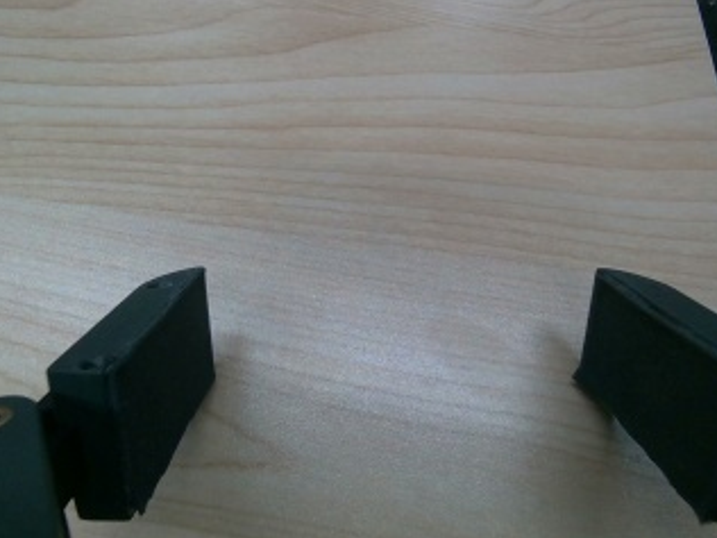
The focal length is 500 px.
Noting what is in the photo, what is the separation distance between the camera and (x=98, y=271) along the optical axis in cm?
11.5

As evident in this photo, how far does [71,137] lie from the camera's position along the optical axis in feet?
0.441

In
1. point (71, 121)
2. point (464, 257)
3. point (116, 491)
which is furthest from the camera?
point (71, 121)

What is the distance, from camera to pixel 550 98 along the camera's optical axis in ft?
0.468

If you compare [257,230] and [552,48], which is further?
[552,48]

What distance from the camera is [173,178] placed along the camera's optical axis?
12.8 cm

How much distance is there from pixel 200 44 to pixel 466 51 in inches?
3.25

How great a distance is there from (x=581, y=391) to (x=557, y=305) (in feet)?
0.064

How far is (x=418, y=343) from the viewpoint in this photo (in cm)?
10.7

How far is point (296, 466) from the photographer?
0.310 feet

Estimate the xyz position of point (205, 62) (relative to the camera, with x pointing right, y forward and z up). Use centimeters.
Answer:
(-4.7, 14.9, 6.3)

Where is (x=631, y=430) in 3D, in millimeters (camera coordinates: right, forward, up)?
(43, 77, -25)

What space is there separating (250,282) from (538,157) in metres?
0.082

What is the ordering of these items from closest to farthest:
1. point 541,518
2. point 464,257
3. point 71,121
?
point 541,518, point 464,257, point 71,121

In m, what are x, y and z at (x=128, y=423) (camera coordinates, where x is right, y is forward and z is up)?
(-0.029, 0.062, -0.020)

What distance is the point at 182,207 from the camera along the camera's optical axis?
12.3 cm

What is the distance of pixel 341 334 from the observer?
0.108m

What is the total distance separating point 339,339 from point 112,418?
5.4 cm

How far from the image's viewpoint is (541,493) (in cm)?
9.3

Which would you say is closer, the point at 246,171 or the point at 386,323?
the point at 386,323

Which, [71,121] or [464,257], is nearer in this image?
[464,257]

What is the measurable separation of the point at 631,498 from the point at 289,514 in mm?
64

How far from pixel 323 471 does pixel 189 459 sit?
0.085 ft
